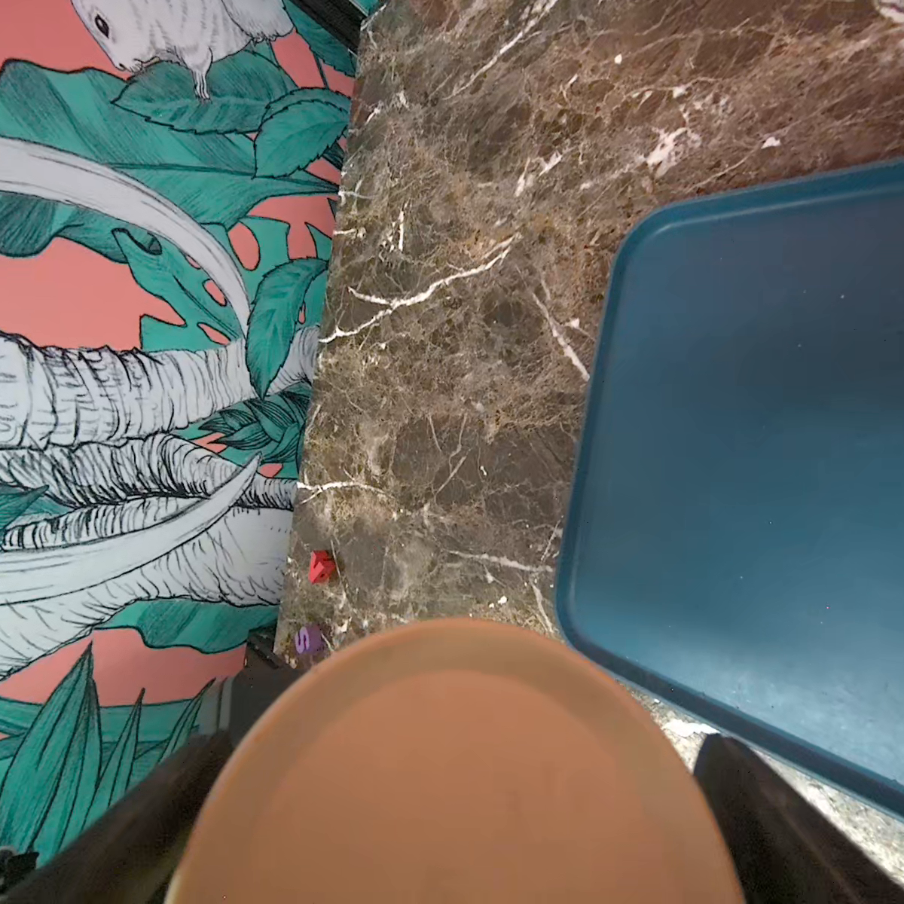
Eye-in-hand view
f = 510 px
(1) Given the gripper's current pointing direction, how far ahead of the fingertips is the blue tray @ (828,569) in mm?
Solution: 138 mm
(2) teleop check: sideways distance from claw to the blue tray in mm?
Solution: 177 mm to the right
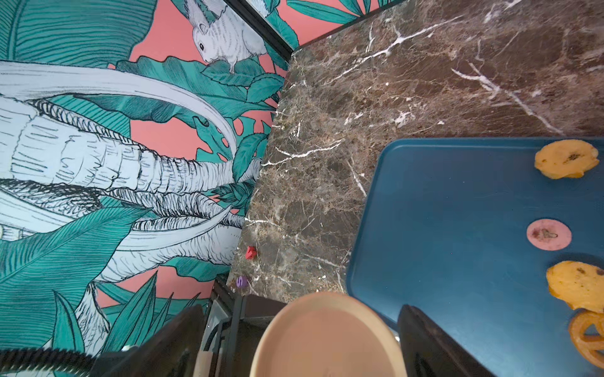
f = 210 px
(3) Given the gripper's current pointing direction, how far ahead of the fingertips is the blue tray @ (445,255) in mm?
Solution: 159 mm
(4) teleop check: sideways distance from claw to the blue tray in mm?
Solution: 195 mm to the right
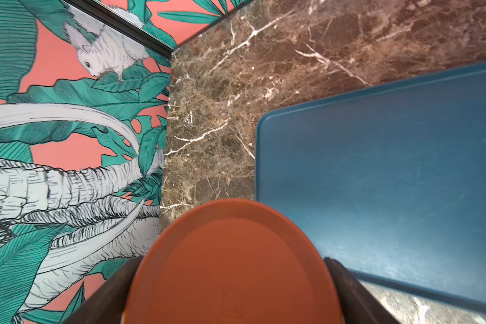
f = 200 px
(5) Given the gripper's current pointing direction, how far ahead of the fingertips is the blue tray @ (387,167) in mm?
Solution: 190 mm
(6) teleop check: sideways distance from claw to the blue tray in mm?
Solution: 226 mm to the right
